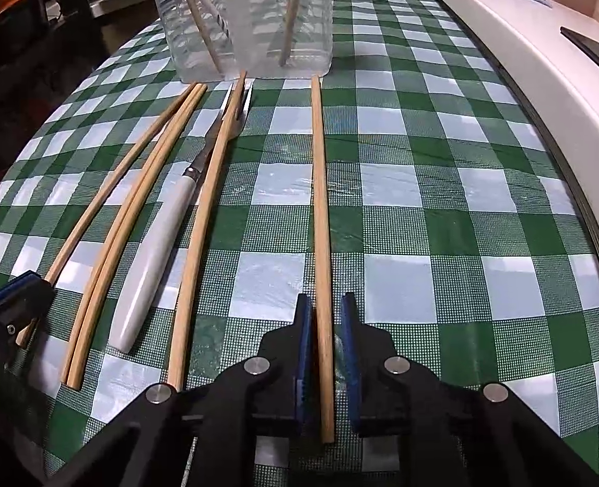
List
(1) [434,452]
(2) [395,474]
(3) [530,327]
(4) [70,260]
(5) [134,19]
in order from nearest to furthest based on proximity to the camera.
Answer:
(1) [434,452]
(2) [395,474]
(3) [530,327]
(4) [70,260]
(5) [134,19]

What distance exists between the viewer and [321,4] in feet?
0.610

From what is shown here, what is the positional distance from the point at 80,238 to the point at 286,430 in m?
0.171

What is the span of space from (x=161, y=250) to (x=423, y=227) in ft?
0.416

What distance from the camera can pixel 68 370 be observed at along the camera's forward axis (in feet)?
0.383

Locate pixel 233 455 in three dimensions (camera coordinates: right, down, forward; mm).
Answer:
(-13, 41, 51)

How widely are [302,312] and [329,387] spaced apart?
3.2 cm

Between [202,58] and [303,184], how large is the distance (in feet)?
0.536

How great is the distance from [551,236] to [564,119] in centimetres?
7.9

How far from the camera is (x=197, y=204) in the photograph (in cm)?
16.8

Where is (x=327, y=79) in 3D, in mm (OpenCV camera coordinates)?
(20, -129, 230)

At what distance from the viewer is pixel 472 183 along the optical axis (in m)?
0.159

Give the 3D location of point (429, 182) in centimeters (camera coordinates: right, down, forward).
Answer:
(7.0, -3.3, 16.2)

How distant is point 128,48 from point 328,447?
1.651 ft

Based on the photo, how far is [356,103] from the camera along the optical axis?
0.681 ft

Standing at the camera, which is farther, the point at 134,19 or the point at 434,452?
the point at 134,19

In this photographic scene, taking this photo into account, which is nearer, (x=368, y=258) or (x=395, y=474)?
(x=395, y=474)

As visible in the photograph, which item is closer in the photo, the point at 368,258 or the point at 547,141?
the point at 368,258

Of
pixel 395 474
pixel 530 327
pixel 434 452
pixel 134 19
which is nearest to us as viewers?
pixel 434 452

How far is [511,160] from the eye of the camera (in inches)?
6.56

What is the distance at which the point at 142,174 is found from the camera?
0.181 metres

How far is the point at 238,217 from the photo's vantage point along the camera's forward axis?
0.529 ft

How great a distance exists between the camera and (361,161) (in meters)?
0.174
